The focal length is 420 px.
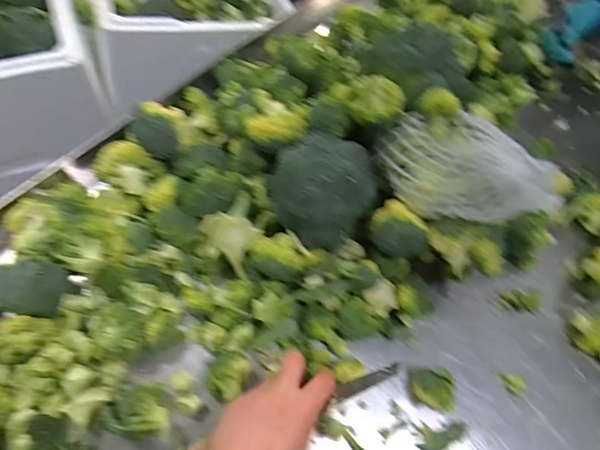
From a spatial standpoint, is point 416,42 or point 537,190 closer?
point 537,190

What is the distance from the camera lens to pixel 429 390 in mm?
444

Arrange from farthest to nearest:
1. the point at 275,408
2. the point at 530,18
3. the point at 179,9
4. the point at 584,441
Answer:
the point at 179,9 > the point at 530,18 > the point at 584,441 > the point at 275,408

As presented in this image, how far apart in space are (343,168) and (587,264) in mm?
364

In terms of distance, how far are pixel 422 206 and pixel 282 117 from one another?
0.584 feet

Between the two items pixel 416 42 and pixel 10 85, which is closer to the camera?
pixel 416 42

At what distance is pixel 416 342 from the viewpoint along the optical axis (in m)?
0.491

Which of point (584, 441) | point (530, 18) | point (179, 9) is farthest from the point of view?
point (179, 9)

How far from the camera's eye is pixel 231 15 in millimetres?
909

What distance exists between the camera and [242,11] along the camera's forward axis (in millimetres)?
931

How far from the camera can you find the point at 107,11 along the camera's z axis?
78.4cm

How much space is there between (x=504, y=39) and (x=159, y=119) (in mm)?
544

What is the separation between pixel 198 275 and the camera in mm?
480

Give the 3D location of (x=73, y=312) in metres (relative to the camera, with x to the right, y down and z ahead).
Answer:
(-0.233, 0.090, 0.431)

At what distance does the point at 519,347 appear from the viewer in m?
0.506

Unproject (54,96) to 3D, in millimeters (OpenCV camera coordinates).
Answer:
(-467, -243, 797)

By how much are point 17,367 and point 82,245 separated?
0.425 ft

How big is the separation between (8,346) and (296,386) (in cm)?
27.8

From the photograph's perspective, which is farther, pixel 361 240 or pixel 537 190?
pixel 361 240

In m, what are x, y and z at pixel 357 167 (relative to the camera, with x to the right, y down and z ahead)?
(0.058, -0.059, 0.428)

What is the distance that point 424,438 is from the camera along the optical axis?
1.471 ft

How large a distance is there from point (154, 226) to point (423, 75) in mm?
331

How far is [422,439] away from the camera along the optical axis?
0.449m
